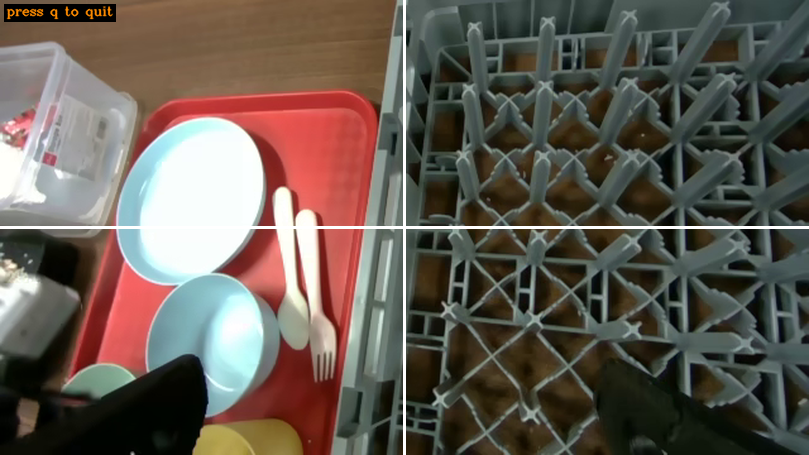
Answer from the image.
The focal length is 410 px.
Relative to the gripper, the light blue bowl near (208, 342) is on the left.
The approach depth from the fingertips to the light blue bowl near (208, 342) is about 238 millimeters.
